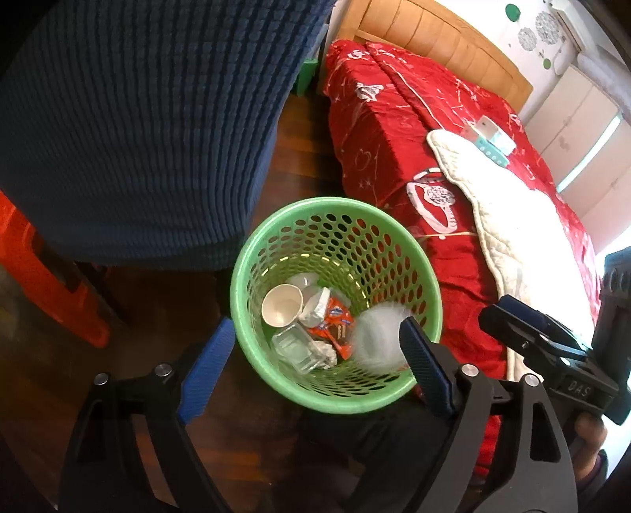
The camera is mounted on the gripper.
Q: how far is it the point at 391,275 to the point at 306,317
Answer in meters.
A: Roughly 0.162 m in a straight line.
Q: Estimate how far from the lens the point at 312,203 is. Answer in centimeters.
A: 30.9 cm.
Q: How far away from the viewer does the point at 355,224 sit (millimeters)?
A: 354 mm or so.
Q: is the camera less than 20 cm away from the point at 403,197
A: No.
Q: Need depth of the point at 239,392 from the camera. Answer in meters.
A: Around 0.560 m.
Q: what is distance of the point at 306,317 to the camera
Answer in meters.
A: Depth: 0.414 m.
